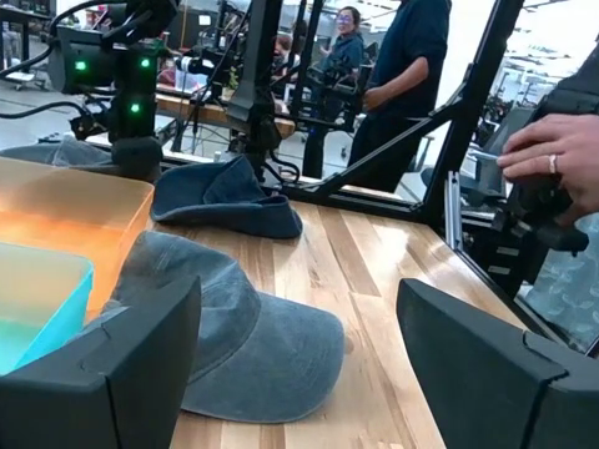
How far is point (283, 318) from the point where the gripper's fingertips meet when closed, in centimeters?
23.3

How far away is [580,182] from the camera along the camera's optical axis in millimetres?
406

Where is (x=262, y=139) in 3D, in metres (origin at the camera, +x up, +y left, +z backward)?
(0.153, 0.067, -0.722)

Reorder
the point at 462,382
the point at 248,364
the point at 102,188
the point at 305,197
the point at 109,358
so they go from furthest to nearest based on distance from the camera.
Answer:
1. the point at 305,197
2. the point at 102,188
3. the point at 248,364
4. the point at 462,382
5. the point at 109,358

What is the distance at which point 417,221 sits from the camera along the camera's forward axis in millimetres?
829

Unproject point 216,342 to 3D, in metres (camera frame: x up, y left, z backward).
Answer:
(-0.085, 0.060, -0.286)

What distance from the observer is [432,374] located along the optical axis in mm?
92

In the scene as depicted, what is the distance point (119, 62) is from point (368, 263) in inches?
16.95

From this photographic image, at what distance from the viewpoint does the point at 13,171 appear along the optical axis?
458 millimetres

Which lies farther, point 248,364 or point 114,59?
point 114,59

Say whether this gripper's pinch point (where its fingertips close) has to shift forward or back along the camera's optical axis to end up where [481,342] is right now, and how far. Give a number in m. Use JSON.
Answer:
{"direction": "back", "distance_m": 0.034}

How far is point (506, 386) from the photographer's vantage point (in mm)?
70

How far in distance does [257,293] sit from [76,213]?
0.290 meters

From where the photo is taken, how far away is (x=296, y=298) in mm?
457

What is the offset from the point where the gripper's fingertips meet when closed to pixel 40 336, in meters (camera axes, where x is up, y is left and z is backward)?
(-0.045, 0.153, -0.112)

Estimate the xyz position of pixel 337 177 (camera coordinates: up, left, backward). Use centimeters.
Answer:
(9.0, -7.2, -78.9)

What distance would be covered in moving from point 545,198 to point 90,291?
44.0 cm

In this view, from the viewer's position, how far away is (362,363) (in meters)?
0.382

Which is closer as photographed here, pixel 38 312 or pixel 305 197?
pixel 38 312

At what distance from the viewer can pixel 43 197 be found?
1.553ft

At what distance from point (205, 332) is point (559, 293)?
176.0cm

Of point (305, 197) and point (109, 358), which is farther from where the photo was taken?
point (305, 197)

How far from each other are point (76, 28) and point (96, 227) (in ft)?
0.784

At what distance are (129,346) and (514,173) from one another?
0.456m

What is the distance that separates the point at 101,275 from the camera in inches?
13.18

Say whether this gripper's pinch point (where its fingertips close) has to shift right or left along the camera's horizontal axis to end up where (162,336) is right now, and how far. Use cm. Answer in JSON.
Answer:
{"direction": "left", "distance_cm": 2.8}

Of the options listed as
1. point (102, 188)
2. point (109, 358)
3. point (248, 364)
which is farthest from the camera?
point (102, 188)
